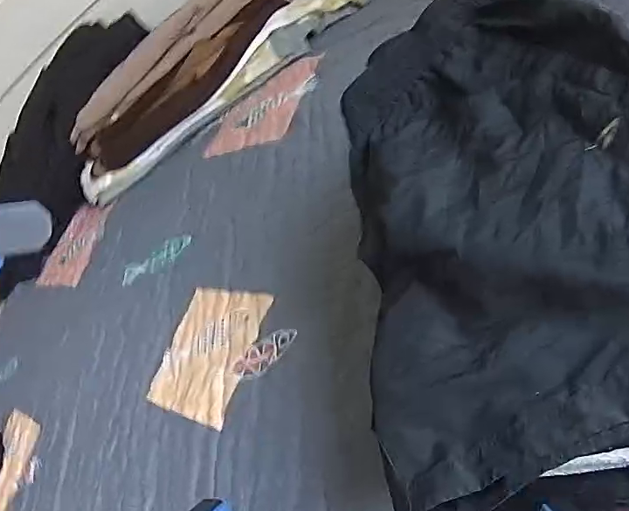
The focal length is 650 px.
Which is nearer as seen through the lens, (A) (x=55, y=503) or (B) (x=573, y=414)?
(B) (x=573, y=414)

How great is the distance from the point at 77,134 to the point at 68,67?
16.1 cm

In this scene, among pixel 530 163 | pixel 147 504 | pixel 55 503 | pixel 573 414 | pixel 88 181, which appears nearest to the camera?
pixel 573 414

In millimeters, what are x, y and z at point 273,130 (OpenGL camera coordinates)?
(-68, 204, -1045)

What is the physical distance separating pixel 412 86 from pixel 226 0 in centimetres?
80.1

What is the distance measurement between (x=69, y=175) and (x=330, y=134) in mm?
689

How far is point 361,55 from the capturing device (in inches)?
39.99

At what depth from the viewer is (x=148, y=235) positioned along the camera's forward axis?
1.13 metres

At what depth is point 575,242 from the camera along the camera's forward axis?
0.32 metres

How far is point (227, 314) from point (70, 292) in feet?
1.85

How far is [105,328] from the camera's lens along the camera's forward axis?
1027 mm

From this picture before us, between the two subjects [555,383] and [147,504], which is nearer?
[555,383]

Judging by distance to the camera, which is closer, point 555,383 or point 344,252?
point 555,383

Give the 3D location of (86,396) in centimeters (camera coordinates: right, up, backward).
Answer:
(-35.5, -20.5, -94.5)

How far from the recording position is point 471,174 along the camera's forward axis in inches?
16.27

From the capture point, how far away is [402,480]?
0.35 m

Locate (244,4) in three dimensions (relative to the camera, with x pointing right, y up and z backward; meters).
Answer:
(-0.142, 0.484, -1.183)

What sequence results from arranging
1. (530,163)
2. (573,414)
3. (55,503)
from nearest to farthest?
(573,414) < (530,163) < (55,503)

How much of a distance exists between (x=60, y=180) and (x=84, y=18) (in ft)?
1.53

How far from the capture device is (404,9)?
40.39 inches

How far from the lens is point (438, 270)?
0.39 m

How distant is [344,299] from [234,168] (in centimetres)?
45.0

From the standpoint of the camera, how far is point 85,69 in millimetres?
1263
